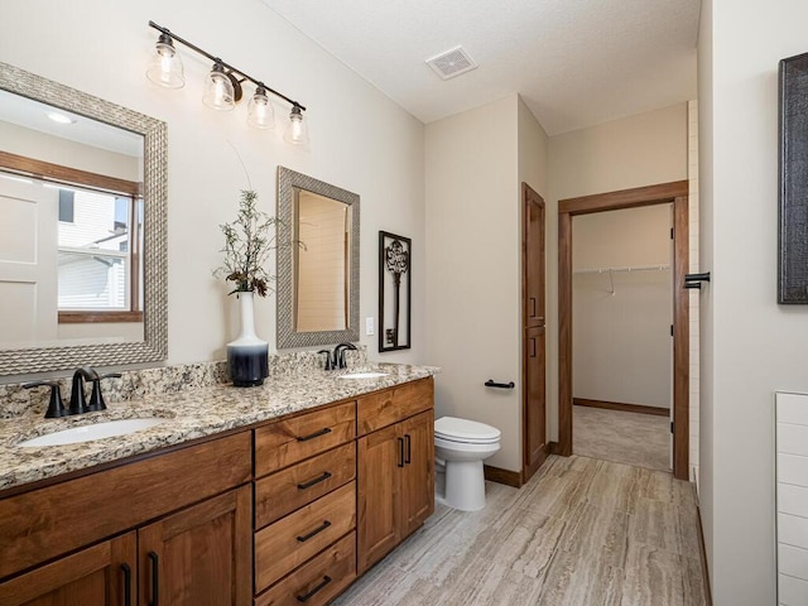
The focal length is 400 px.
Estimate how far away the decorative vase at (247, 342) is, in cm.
165.3
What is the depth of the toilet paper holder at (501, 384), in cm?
284.8
